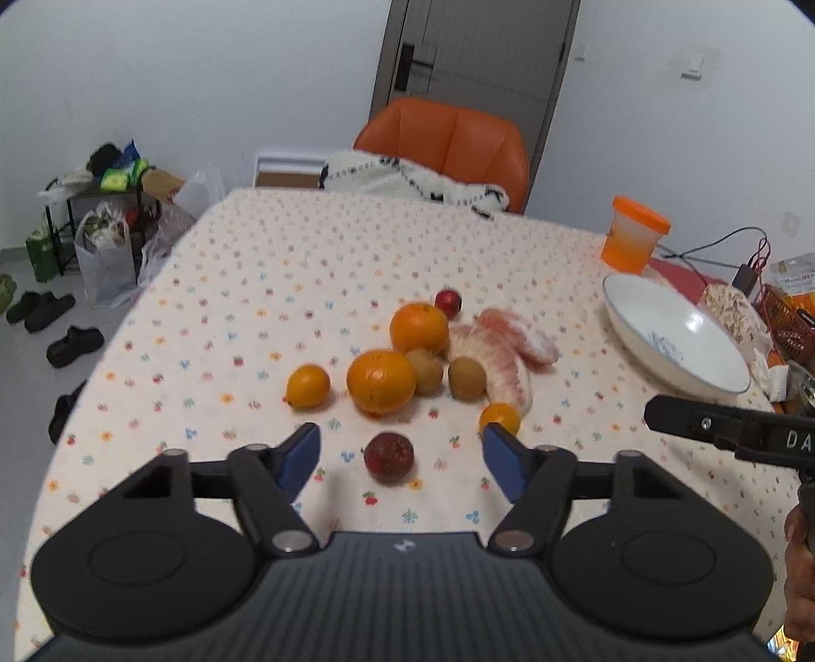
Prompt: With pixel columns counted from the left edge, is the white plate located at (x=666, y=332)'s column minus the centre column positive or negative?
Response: positive

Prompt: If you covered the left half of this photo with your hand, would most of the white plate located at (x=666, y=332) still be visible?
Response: yes

